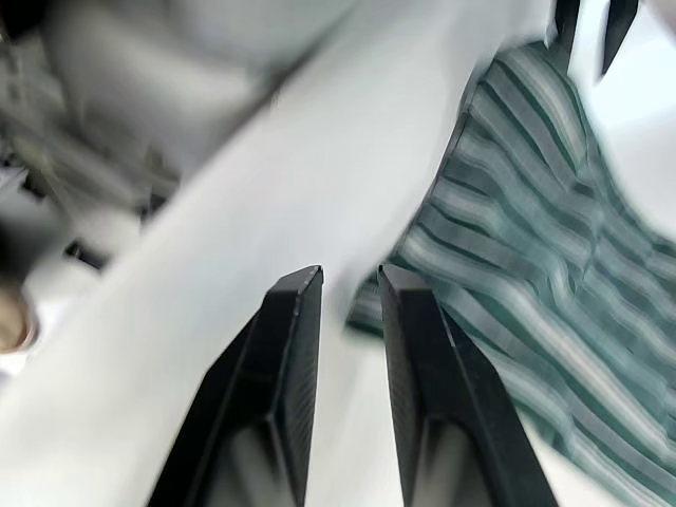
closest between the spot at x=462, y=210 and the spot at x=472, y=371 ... the spot at x=472, y=371
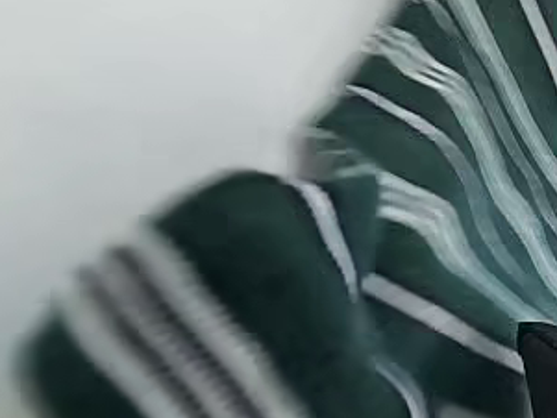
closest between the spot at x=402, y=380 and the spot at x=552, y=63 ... the spot at x=402, y=380
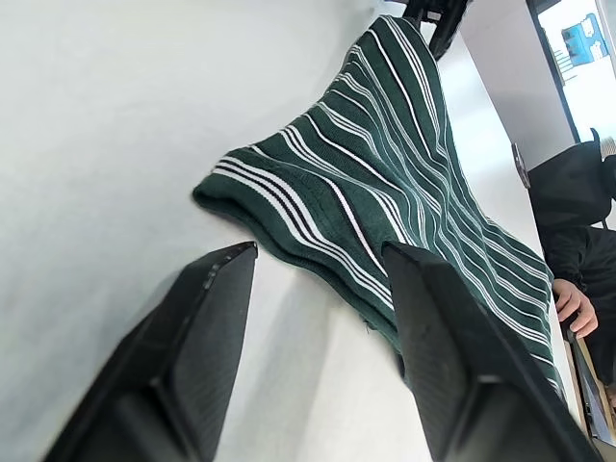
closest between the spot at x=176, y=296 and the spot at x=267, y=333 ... the spot at x=176, y=296
